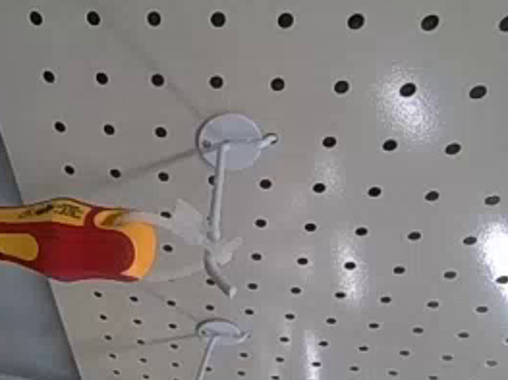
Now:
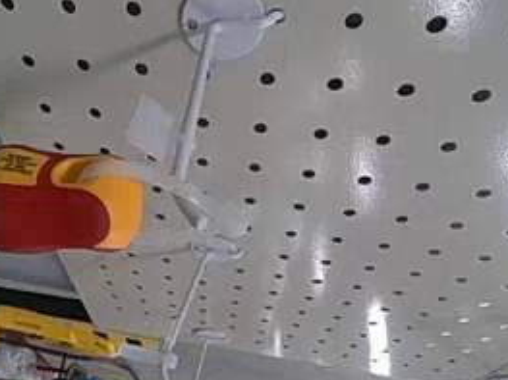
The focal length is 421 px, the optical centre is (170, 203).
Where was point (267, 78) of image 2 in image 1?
[265, 183]
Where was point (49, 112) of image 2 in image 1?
hidden
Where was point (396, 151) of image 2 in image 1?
[373, 240]
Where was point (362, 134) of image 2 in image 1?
[344, 226]
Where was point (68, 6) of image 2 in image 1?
[108, 129]
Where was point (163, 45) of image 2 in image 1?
[183, 159]
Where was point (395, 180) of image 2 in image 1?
[374, 265]
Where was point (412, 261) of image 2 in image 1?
[400, 340]
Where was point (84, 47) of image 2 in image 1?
[117, 160]
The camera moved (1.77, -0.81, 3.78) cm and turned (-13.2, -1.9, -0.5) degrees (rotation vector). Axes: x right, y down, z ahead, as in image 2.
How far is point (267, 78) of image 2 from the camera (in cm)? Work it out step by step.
Match in image 1: (265, 183)
Lens distortion: small
With the camera's turn undone = (265, 183) rotated by (13.2, 1.9, 0.5) degrees = (284, 83)
Shift in x = 284 − 267 = 17 px
Pixels from centre = 284 − 170 = 114 px
Depth = (focal length × move right − pixels from centre × move ahead) / shift = (421 × 1.77 − 114 × 3.78) / 17 = (745.17 − 430.92) / 17 = 314.25 / 17 = 18.5 cm
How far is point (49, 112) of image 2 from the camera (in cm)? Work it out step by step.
Match in image 1: hidden, so can't triangulate
Estimated depth ≈ 23.1 cm
